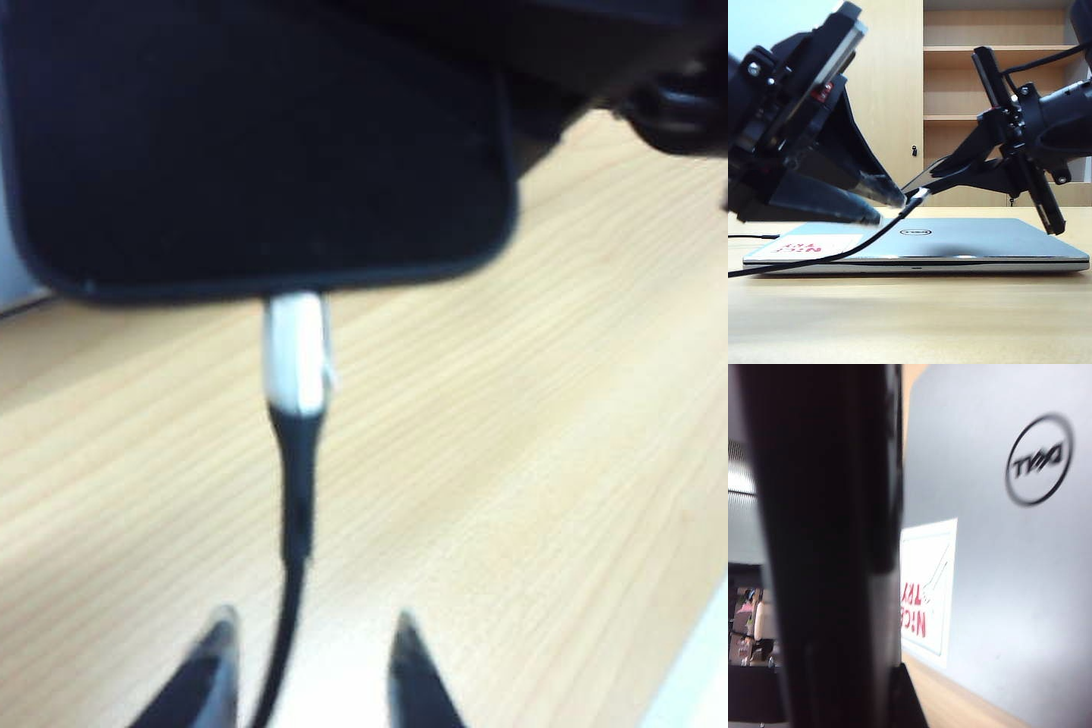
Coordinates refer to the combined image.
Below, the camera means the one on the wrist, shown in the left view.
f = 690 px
What's the forward offset of the phone at (254,137) from the fingertips along the tool axis?
1: 4.9 cm
2: 8.7 cm

1

what sideways move puts the gripper in line with the phone at (254,137)?

1.1 cm left

